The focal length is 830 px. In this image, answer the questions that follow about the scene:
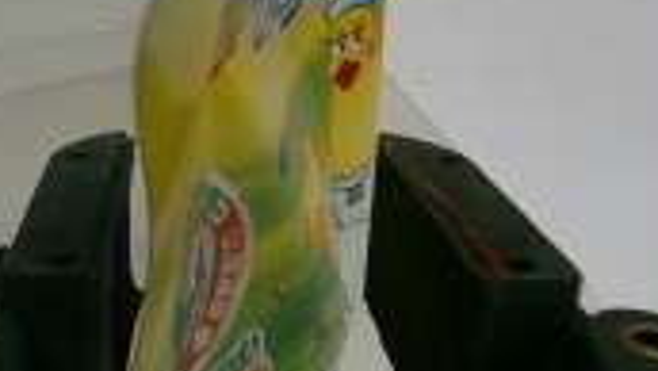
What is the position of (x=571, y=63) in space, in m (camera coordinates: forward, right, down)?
(0.368, 0.098, -0.051)

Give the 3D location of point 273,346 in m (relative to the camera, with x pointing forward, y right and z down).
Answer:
(0.147, -0.010, 0.028)

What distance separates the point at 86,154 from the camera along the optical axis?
9.7cm

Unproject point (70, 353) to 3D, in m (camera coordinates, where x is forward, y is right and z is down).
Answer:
(0.074, -0.024, 0.016)

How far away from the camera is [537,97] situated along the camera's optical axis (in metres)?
0.344

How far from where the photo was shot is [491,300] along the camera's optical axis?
3.06 inches

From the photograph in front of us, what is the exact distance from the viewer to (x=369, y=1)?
176mm

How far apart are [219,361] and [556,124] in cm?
23.2

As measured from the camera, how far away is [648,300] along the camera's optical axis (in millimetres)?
281

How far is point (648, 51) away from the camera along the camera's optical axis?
0.388 meters

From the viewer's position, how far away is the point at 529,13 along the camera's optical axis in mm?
389

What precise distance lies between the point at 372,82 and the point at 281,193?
0.188 feet

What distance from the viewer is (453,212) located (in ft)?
0.294

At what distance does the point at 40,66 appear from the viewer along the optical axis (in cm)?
24.9
